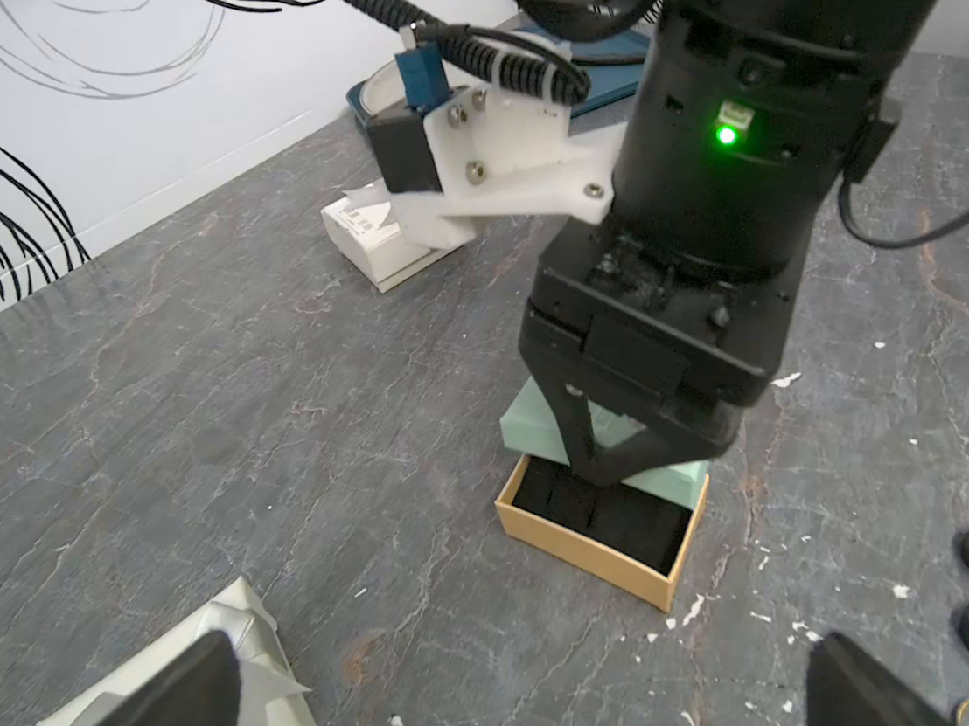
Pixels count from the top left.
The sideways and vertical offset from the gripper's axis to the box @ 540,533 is 0.006 metres to the right and 0.102 metres down.
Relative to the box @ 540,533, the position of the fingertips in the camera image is lower.
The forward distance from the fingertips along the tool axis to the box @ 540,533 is 0.122 metres.
